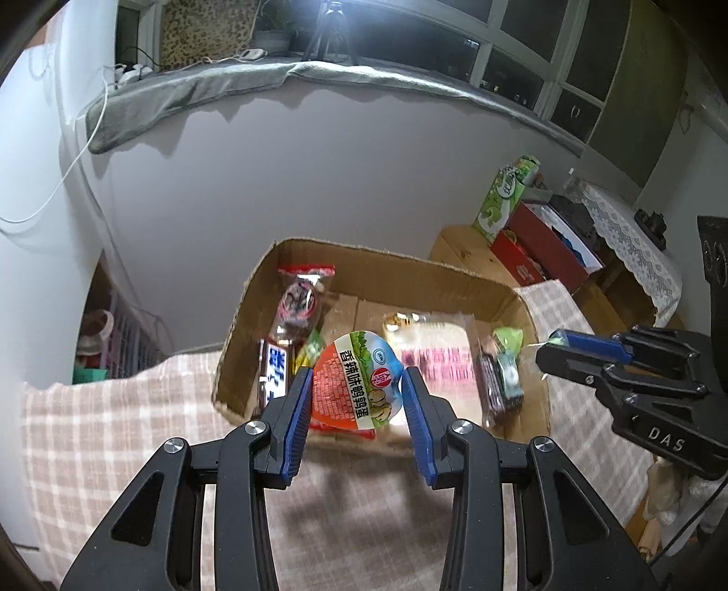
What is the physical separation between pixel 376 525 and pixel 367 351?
0.542 feet

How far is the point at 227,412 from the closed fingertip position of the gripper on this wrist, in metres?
0.089

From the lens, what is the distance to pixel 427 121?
1.760 ft

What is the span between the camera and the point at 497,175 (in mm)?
741

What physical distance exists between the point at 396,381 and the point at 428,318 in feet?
0.471

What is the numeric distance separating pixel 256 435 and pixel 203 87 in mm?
531

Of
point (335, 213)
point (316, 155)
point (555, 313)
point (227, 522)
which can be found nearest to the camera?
point (227, 522)

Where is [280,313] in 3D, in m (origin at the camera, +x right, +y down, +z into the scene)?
(-0.068, 0.010, 0.237)

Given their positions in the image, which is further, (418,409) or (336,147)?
(336,147)

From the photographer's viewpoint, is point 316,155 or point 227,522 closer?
point 227,522

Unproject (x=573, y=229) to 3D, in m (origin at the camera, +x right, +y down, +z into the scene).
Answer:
(0.710, -0.238, 0.701)

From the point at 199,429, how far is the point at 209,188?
1.593 ft

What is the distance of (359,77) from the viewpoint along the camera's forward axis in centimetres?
40.9

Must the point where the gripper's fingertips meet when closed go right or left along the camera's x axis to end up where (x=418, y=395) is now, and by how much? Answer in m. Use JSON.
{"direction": "right", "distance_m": 0.022}

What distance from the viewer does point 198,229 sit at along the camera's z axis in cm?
54.8

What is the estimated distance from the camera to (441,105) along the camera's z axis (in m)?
0.508

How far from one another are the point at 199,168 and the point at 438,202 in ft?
2.082

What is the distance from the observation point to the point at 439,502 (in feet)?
0.605

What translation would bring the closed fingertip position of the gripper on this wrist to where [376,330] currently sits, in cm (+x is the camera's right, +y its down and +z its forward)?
(1.8, -0.6, 14.7)

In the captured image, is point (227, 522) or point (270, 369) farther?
point (270, 369)

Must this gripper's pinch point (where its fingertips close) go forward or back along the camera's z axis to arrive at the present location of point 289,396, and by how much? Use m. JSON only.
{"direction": "back", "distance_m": 0.033}

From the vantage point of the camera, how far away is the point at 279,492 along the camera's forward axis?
0.570ft

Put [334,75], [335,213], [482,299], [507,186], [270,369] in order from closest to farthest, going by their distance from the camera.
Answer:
1. [270,369]
2. [482,299]
3. [334,75]
4. [335,213]
5. [507,186]

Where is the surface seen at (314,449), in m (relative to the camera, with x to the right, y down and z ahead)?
(-0.036, 0.119, 0.201)

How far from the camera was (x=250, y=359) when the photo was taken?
0.217 metres

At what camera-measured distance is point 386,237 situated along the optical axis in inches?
31.86

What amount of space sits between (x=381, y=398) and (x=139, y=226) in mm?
644
